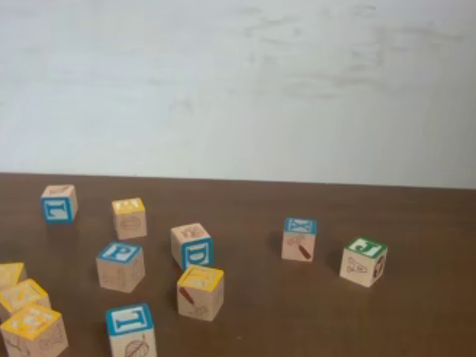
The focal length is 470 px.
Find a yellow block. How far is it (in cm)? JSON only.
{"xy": [202, 277], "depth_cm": 37.6}
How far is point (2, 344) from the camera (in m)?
0.35
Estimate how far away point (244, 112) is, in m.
0.59
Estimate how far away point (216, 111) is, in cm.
58.9
